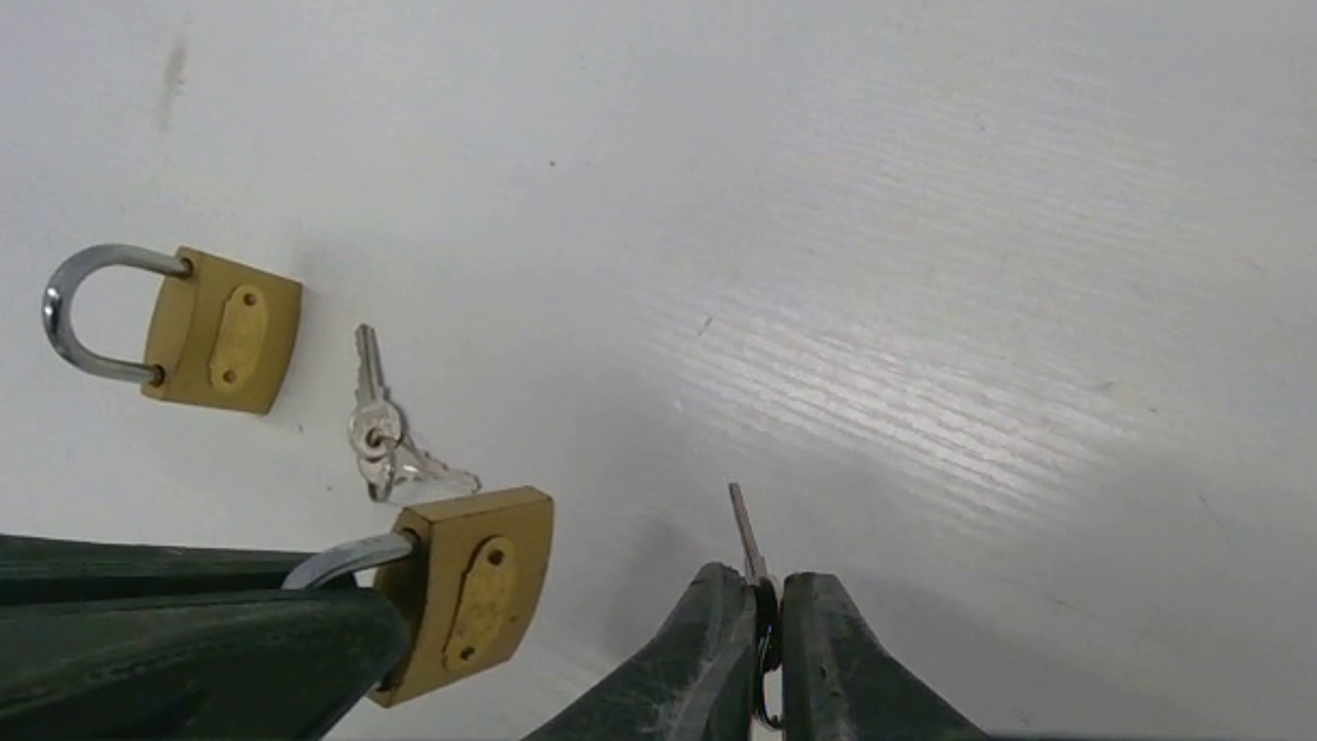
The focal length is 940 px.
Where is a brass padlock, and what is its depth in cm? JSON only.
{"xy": [228, 306], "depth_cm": 22.4}
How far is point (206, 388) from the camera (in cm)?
22.7
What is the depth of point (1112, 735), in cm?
18.9
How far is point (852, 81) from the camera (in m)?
0.204
